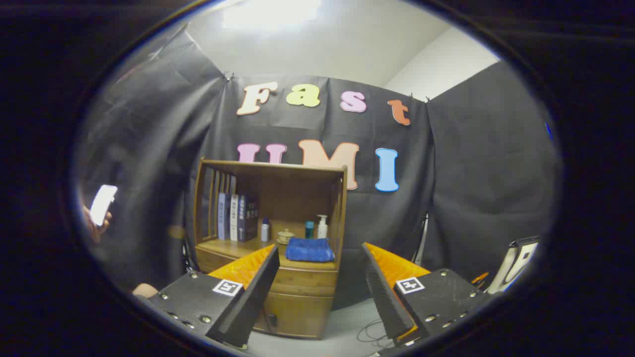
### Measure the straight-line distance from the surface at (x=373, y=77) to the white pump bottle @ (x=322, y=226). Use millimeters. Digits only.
1860

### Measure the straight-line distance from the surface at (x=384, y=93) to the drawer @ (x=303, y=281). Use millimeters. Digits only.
1520

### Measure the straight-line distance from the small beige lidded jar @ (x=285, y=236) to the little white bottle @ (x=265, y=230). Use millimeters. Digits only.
109

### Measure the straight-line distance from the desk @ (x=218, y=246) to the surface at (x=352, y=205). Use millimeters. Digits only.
718

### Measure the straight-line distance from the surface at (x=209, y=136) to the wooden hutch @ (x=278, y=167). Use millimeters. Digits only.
759

